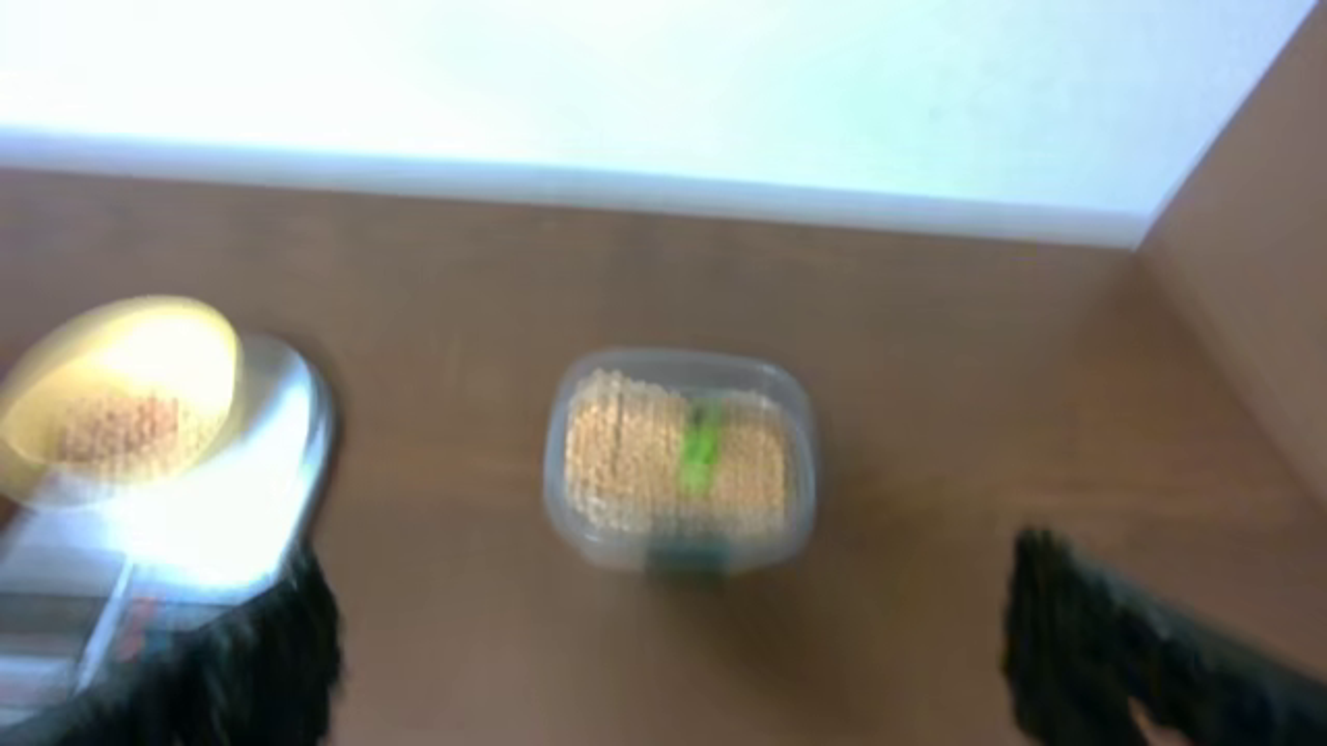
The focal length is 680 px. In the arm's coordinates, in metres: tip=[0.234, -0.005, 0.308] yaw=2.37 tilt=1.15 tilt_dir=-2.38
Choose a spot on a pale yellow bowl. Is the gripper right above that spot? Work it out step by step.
Pale yellow bowl: pixel (150, 345)
Where the gripper would land: below the image
Gap right in the image: about -0.297 m
Gap up in the image: about 0.244 m
Image right, in the arm's axes = (cos(yaw), sin(yaw)) = (cos(2.37), sin(2.37)) = (-0.717, 0.697)
Image up, in the arm's axes = (-sin(yaw), cos(yaw)) = (-0.697, -0.717)
Move = gap right * image right + gap up * image up = -0.297 * (-0.717, 0.697) + 0.244 * (-0.697, -0.717) = (0.043, -0.382) m
New position = tip + move = (0.234, -0.005) + (0.043, -0.382) = (0.277, -0.387) m
Length of the move = sqrt(0.043^2 + (-0.382)^2) = 0.384 m
Lined up (within 0.02 m)? 0.384 >= 0.02, so no
